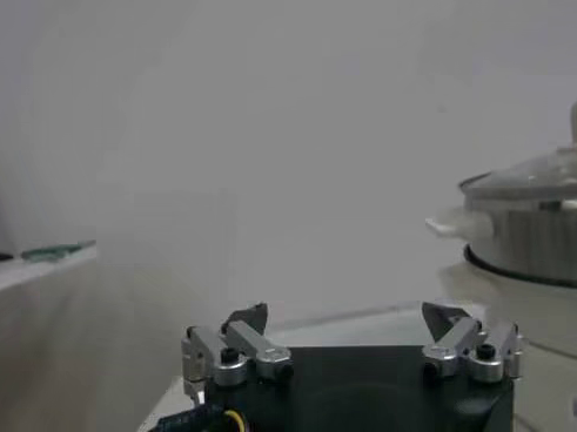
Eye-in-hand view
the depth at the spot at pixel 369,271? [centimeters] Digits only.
66.2
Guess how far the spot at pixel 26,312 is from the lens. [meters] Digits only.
0.750
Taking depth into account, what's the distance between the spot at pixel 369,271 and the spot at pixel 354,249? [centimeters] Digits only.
4.8
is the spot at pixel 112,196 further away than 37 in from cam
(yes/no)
No
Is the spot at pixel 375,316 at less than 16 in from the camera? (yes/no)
No
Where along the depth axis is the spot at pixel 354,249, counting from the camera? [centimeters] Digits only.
66.1
